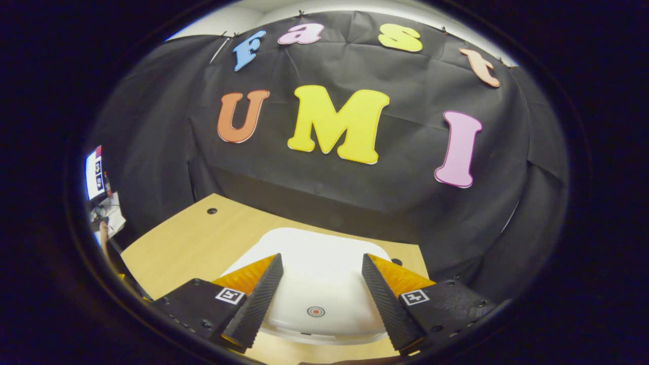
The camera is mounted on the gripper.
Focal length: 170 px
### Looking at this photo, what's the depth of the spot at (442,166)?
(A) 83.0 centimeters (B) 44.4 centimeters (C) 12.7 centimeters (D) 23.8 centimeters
B

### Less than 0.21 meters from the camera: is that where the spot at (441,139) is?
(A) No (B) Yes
A

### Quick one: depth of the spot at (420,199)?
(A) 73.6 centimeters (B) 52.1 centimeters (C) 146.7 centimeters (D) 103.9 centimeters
B

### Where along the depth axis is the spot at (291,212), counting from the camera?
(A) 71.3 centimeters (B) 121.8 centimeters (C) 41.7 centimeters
A

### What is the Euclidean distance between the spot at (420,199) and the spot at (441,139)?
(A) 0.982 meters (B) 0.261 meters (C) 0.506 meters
B

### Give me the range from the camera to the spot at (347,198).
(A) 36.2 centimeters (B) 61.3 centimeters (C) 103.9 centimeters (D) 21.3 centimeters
B

